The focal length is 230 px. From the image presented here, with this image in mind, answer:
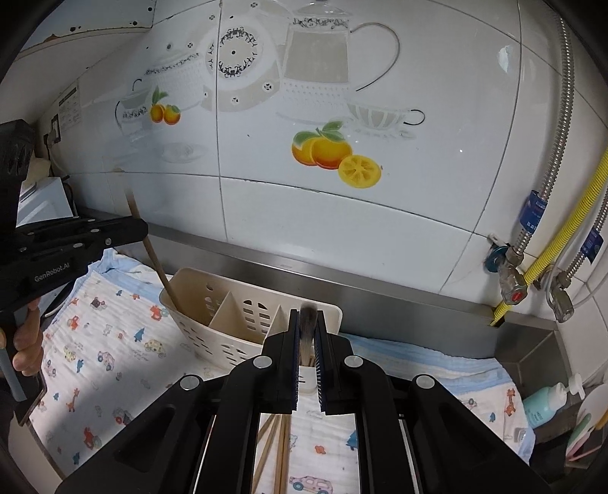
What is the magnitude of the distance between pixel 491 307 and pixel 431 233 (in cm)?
18.5

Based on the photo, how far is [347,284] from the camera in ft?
1.012

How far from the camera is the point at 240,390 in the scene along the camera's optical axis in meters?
0.065

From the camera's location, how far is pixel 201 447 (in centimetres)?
5.0

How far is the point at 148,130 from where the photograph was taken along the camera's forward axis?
10.18 inches

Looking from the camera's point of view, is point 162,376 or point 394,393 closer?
point 394,393

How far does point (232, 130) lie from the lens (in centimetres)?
23.9

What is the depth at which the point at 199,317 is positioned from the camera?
29.6cm

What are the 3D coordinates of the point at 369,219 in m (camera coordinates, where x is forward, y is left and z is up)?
(0.266, -0.078, 0.046)

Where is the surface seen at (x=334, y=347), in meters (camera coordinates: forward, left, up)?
(0.093, -0.013, -0.037)

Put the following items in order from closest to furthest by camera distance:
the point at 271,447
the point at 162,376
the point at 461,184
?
1. the point at 461,184
2. the point at 271,447
3. the point at 162,376

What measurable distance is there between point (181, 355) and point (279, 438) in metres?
0.197

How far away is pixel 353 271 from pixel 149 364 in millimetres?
353

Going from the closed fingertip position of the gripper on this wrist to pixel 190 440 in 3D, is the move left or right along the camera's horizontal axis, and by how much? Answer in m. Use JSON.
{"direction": "left", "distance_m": 0.034}

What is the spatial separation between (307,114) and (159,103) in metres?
0.219

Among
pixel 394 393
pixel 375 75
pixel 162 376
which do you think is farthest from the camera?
pixel 162 376

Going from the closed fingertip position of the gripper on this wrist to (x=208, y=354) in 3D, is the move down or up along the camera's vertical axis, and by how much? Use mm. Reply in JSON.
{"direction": "down", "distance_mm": 95}

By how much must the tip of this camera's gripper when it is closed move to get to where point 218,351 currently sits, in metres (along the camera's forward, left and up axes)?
(0.117, 0.100, -0.072)

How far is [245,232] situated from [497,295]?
0.404 metres

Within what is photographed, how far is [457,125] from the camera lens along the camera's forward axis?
16.7 centimetres

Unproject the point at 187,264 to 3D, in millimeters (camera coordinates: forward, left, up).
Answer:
(375, 202, -10)

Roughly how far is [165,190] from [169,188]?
0.036 ft

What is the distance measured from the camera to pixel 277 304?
25.7cm

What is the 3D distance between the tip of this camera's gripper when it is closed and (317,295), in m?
0.203

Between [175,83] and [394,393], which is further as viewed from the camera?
[175,83]

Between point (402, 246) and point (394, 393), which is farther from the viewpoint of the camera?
point (402, 246)

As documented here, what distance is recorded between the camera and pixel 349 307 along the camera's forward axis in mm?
330
